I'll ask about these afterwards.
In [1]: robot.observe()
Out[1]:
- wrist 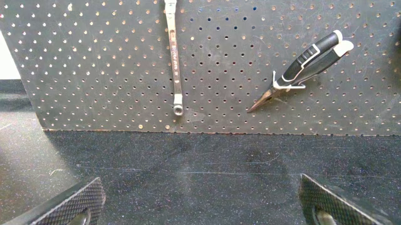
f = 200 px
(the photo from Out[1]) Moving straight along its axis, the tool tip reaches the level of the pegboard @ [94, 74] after twenty-six centimetres.
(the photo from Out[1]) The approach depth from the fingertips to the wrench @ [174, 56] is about twenty-five centimetres.
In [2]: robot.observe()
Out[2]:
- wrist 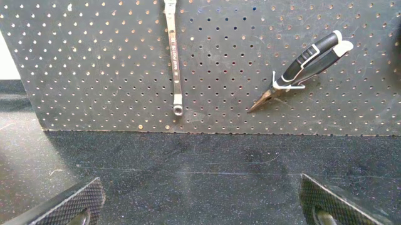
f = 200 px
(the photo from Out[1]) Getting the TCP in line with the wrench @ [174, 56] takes five centimetres left and one centimetre up.
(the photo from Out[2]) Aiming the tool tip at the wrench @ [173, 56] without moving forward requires five centimetres left and one centimetre up.
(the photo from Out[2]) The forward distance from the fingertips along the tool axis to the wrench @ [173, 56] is twenty-five centimetres.
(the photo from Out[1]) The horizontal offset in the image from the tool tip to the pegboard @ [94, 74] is nineteen centimetres left.
